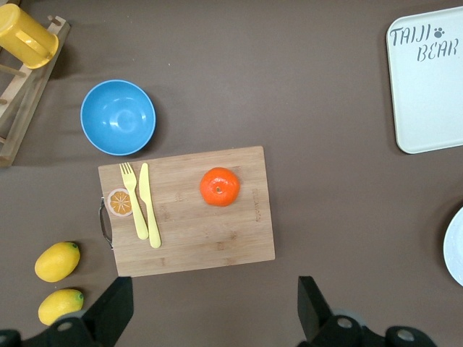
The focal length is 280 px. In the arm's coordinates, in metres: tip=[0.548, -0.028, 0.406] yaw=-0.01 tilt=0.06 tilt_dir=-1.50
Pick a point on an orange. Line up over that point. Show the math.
Orange: pixel (219, 186)
Spot straight below the gripper: (227, 182)
Offset right in the image ≈ -0.014 m
Offset up in the image ≈ -0.006 m
Image right, in the arm's axes = (cos(yaw), sin(yaw)) = (cos(-0.01), sin(-0.01)) = (1.000, -0.010)
Image up, in the arm's axes = (-sin(yaw), cos(yaw)) = (0.010, 1.000)
Move = offset right × image right + offset up × image up = -0.014 × (1.000, -0.010) + (-0.006) × (0.010, 1.000) = (-0.014, -0.006) m
New position = tip + move = (0.548, -0.028) + (-0.014, -0.006) = (0.534, -0.034) m
Distance to move = √((-0.014)² + (-0.006)²) = 0.015 m
Already lined up (within 0.02 m)? 0.015 < 0.02, so yes
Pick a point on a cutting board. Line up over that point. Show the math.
Cutting board: pixel (203, 235)
Spot straight below the gripper: (227, 182)
Offset right in the image ≈ -0.052 m
Offset up in the image ≈ -0.118 m
Image right, in the arm's axes = (cos(yaw), sin(yaw)) = (cos(-0.01), sin(-0.01)) = (1.000, -0.010)
Image up, in the arm's axes = (-sin(yaw), cos(yaw)) = (0.010, 1.000)
Move = offset right × image right + offset up × image up = -0.052 × (1.000, -0.010) + (-0.118) × (0.010, 1.000) = (-0.053, -0.117) m
New position = tip + move = (0.548, -0.028) + (-0.053, -0.117) = (0.495, -0.145) m
Distance to move = √((-0.053)² + (-0.117)²) = 0.128 m
Already lined up (within 0.02 m)? 0.128 ≥ 0.02, so no
